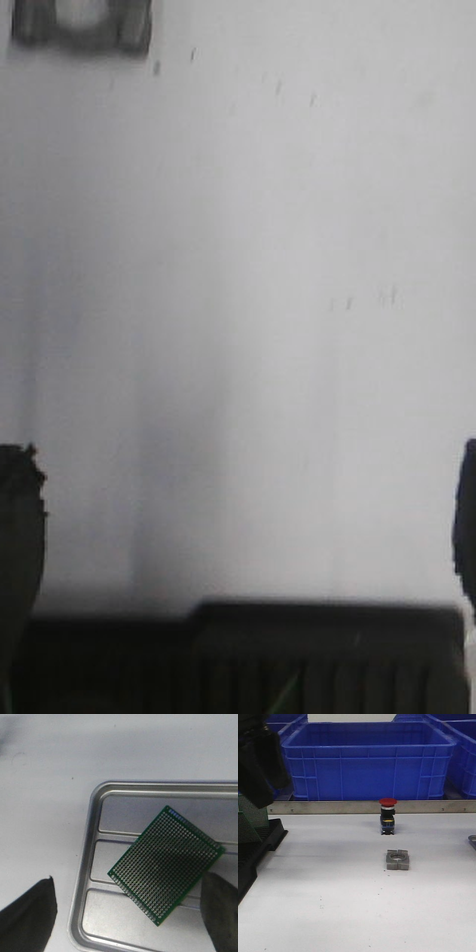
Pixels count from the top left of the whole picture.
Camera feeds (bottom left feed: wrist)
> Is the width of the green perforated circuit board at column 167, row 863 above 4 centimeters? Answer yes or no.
yes
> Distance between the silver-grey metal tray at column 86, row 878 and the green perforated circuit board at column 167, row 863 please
7.5 centimeters
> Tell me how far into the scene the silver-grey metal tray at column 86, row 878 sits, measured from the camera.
22.1 centimeters
